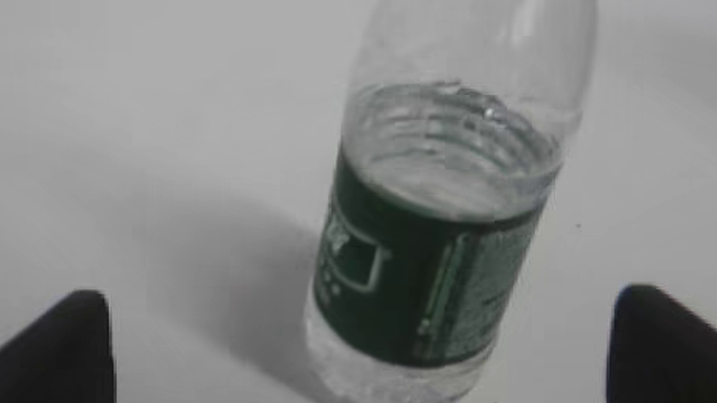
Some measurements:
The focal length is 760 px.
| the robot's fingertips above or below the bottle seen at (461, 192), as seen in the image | below |
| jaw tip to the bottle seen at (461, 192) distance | 5.8 cm |
